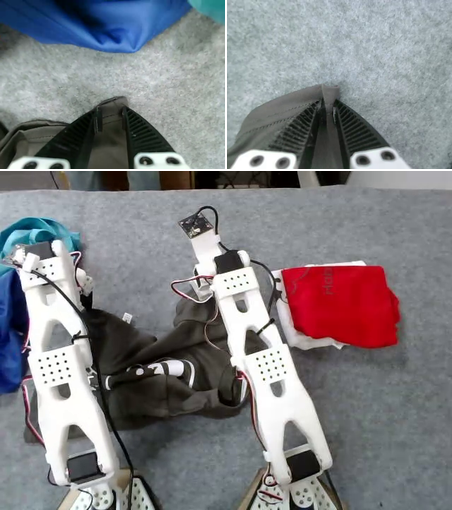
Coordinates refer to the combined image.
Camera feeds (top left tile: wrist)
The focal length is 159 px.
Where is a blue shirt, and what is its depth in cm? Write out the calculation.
Location: (106, 24)
Edges: (9, 26), (169, 26)
Size in the image = 169 - 9 = 160 px
Actual size ≈ 9.0 cm
Distance = focal length * actual size / size in the image = 159 * 9.0 / 160 = 8.9 cm
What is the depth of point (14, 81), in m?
0.126
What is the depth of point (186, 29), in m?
0.112
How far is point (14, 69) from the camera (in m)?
0.122
